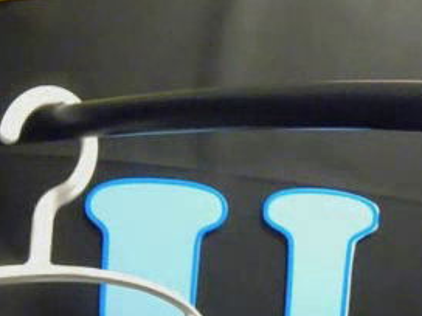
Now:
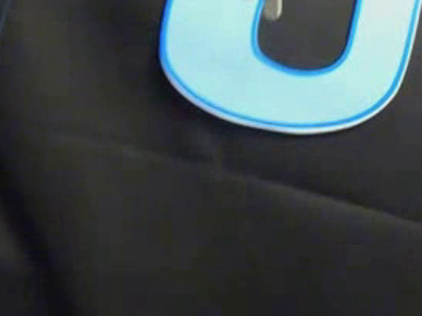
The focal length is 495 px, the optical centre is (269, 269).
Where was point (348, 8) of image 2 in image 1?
[279, 293]
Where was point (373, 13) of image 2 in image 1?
[304, 294]
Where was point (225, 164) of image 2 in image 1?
out of view
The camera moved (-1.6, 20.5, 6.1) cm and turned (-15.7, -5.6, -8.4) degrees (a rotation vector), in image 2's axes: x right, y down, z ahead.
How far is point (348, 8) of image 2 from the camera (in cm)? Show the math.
Same point in image 1: (279, 293)
Lens distortion: too large to triangulate
Depth by eye ~ 46.4 cm
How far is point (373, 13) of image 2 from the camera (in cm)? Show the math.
Same point in image 1: (304, 294)
Lens distortion: too large to triangulate
Depth by eye ~ 46.1 cm
